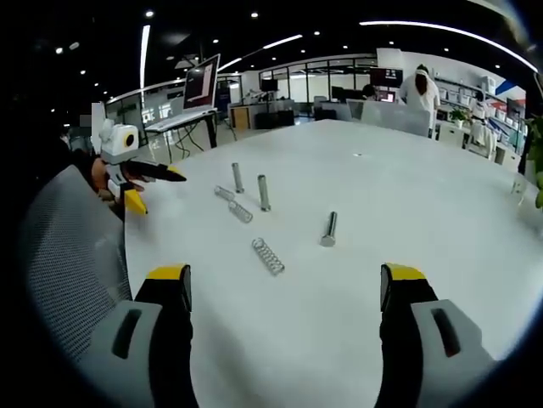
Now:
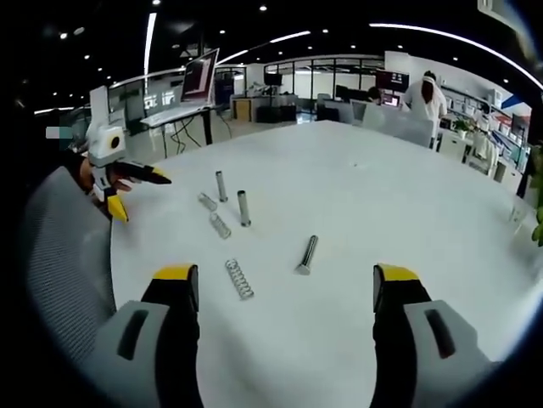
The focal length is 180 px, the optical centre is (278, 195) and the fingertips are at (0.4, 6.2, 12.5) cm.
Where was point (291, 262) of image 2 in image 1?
[315, 236]
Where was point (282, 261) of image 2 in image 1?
[306, 236]
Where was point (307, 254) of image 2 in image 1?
[330, 226]
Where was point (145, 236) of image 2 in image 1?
[163, 230]
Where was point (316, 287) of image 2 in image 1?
[338, 265]
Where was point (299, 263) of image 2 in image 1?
[324, 236]
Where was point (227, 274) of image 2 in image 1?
[254, 253]
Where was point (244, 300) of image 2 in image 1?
[274, 275]
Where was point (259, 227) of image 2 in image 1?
[278, 212]
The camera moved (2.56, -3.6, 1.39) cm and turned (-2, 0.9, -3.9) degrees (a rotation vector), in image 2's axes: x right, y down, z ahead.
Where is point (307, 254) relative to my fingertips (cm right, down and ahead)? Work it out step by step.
In image 1: (330, 226)
Lens distortion: small
Without the rotation = (330, 226) rotated by (2, -0.9, 3.9) degrees = (325, 223)
Parallax in y = 223 - 254 = -31 px
Pixels from centre = 223 - 195 = 28 px
Depth = (focal length · move down - pixels from centre · move ahead) / parallax = (180 · (-3.6) - 28 · 1.39) / (-31) = (-648 - 38.92) / (-31) = -686.92 / (-31) = 22.2 cm
Right of the camera ≈ 3.7 cm
Down from the camera ≈ 7.7 cm
From the fingertips = (right, down, depth) - fingertips = (3.7, 7.7, 22.2) - (0.4, 6.2, 12.5) = (3.3, 1.5, 9.7) cm
Is that point where the fingertips would close? no
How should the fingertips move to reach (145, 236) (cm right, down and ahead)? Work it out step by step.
In image 1: (163, 230)
Lens distortion: too large to triangulate
Depth ≈ 24.5 cm
Right of the camera ≈ -23.2 cm
Down from the camera ≈ 7.3 cm
From the fingertips = (right, down, depth) - fingertips = (-23.2, 7.3, 24.5) - (0.4, 6.2, 12.5) = (-23.6, 1.1, 12.0) cm
Is that point where the fingertips would close? no
